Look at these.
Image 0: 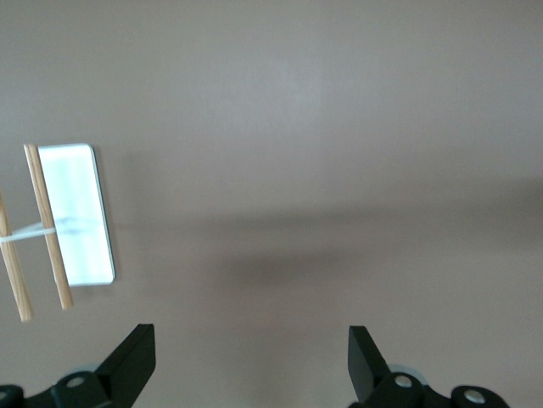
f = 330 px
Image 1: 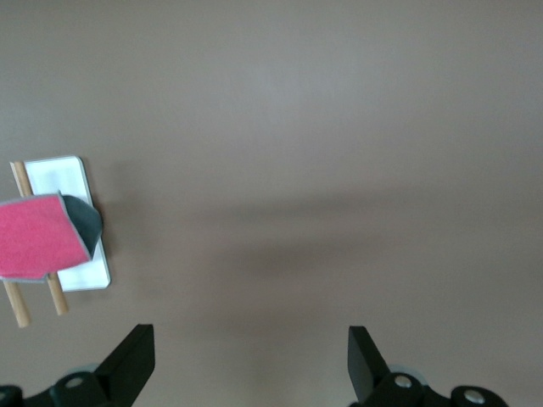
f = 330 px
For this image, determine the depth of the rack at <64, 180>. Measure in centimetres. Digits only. 56.1
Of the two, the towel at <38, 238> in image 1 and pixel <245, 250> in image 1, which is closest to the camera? towel at <38, 238> in image 1
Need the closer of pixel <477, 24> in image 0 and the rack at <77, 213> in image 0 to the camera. pixel <477, 24> in image 0
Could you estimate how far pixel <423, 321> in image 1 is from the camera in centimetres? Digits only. 58.2
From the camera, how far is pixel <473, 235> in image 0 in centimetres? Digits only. 54.6
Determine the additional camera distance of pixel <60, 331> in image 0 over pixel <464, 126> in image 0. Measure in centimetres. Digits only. 10.4
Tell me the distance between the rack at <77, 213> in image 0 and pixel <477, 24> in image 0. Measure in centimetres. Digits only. 69.6
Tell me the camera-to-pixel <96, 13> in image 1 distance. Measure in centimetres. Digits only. 49.9
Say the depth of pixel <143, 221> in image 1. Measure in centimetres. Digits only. 57.4
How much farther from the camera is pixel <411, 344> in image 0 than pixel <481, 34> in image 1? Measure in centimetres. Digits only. 12.5
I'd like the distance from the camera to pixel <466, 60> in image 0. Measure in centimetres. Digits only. 48.9
